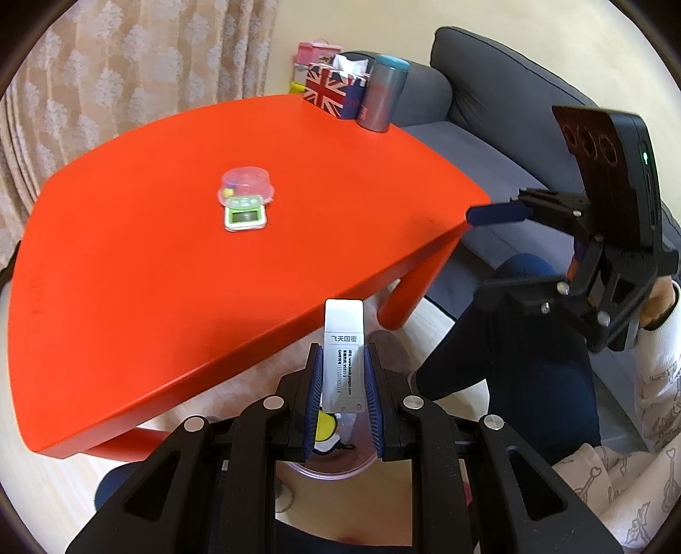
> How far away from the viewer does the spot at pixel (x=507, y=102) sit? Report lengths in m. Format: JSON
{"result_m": 0.618}
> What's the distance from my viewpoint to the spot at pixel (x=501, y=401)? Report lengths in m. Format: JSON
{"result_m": 0.281}
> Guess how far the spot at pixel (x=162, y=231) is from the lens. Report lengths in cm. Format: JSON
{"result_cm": 21.2}
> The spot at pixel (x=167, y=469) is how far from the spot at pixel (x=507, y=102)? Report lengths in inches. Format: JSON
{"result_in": 44.0}
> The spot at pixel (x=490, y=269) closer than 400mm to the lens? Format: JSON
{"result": false}
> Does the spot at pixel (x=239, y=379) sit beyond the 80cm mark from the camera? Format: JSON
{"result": false}
